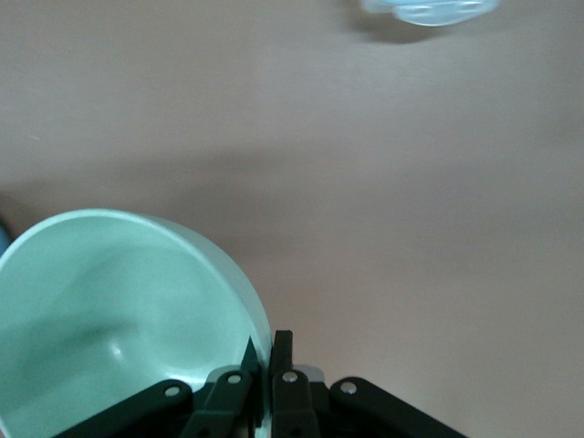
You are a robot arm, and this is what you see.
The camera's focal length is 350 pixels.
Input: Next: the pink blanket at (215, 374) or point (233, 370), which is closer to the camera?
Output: I can't answer that: there isn't a pink blanket in the photo.
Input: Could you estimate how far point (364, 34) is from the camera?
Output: Maybe 356 mm.
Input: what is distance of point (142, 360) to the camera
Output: Somewhere near 196 mm.
